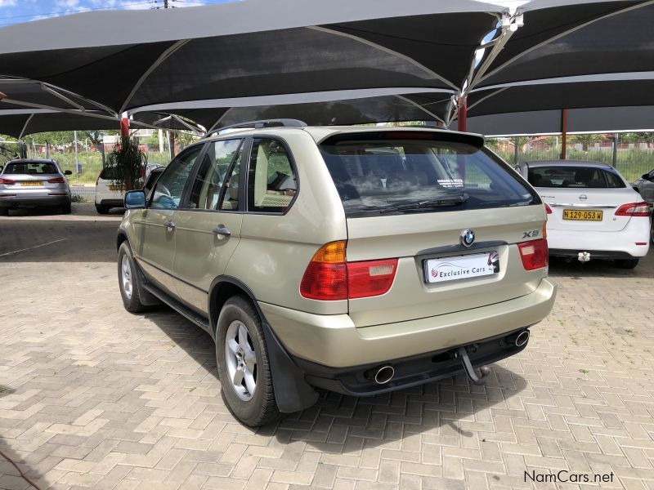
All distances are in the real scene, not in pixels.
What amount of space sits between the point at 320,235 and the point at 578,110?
18454 mm

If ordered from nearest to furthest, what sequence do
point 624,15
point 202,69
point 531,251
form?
point 531,251, point 624,15, point 202,69

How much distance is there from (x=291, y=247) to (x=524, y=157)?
22.3 meters

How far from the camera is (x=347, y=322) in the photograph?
250 centimetres

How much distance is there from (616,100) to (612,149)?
742cm

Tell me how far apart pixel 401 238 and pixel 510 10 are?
17.1 feet

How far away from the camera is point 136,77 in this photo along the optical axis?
10609mm

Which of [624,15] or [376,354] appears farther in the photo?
[624,15]

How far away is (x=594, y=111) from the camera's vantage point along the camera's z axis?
17922 millimetres

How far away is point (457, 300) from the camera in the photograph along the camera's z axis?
283 cm

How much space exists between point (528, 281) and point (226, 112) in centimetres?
1555

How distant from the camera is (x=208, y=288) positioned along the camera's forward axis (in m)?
3.38

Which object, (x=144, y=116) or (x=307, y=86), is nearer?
(x=307, y=86)

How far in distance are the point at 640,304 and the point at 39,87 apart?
12566 millimetres

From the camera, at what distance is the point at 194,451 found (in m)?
2.92

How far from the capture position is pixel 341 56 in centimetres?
995

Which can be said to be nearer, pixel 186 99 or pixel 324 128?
pixel 324 128

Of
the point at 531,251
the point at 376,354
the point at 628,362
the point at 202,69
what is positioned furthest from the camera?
the point at 202,69

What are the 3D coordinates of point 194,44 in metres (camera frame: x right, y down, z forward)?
(-2.27, -3.45, 9.05)

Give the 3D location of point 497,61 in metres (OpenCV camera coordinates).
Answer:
(3.11, -3.34, 9.58)

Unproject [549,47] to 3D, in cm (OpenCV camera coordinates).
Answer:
(385, -341, 908)

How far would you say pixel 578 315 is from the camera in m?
5.34

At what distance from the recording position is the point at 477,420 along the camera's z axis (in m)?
3.24
